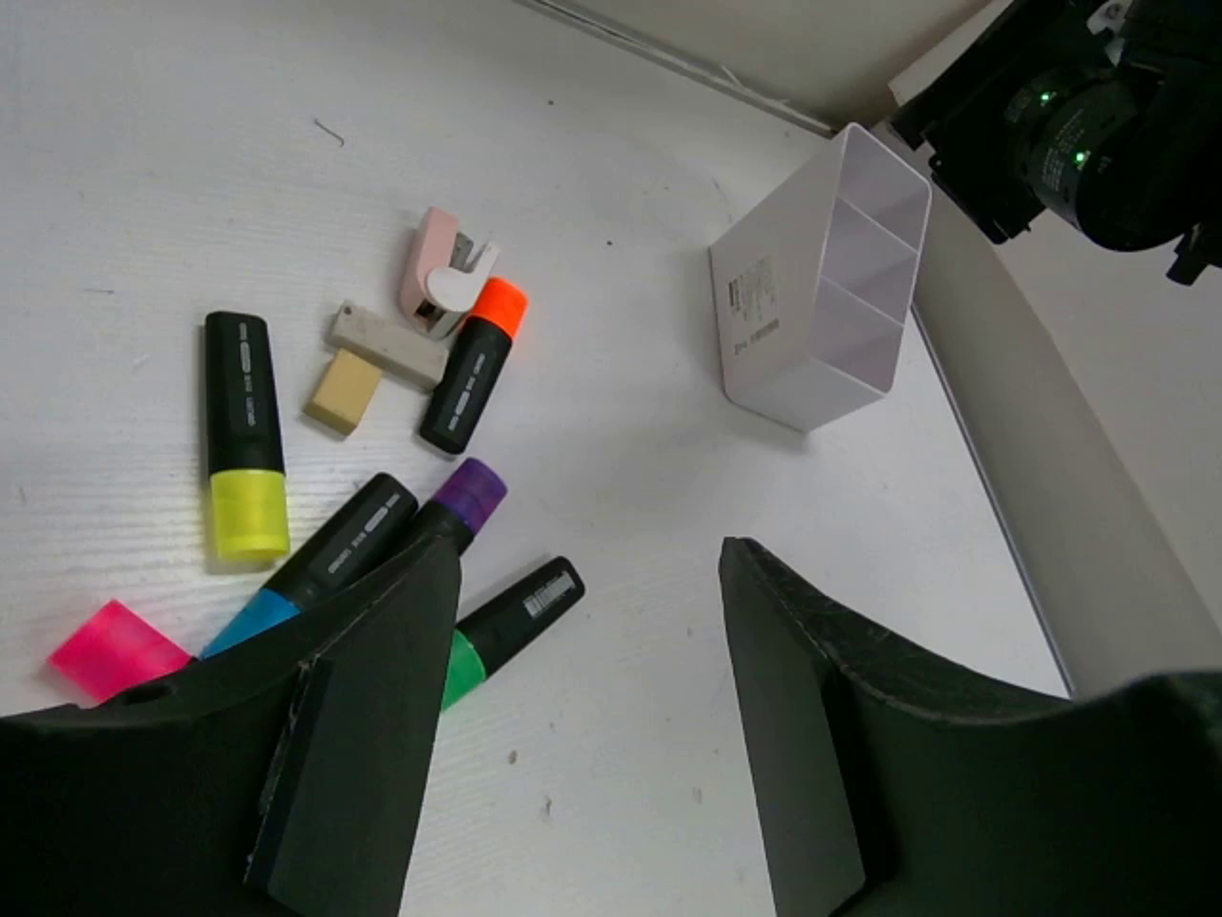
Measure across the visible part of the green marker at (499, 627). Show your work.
Actual size ≈ 2.6 cm
Edge pixels: (482, 606), (518, 650)
Apparent size = sqrt((518 - 482)^2 + (650 - 606)^2) = 57 px
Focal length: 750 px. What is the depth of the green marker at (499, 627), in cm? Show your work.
Distance = focal length * actual size / apparent size = 750 * 2.6 / 57 = 34.2 cm
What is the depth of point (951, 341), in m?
0.81
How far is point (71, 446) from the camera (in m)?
0.26
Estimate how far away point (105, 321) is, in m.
0.29
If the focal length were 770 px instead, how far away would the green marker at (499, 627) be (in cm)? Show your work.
Distance = focal length * actual size / apparent size = 770 * 2.6 / 57 = 35.1 cm
